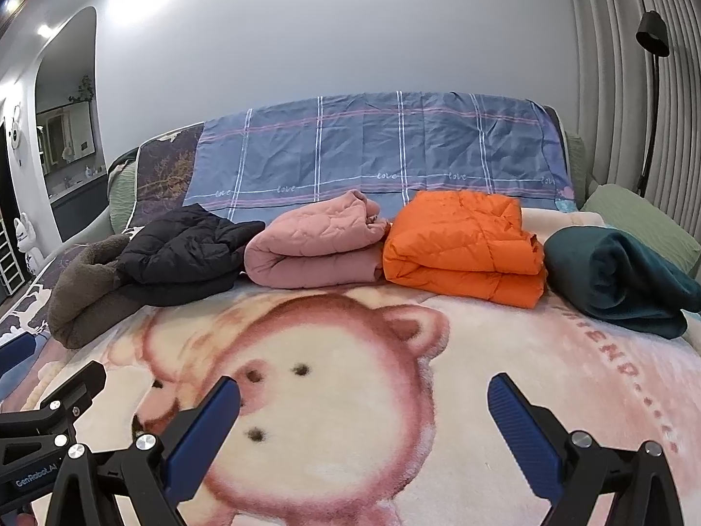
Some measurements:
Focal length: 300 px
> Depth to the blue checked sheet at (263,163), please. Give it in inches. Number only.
39.9
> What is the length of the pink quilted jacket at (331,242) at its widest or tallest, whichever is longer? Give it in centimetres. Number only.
21.5
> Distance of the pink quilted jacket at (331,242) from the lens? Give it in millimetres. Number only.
426
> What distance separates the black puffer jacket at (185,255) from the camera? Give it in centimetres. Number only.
39.4
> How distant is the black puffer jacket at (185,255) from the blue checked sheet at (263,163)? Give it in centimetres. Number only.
76.6
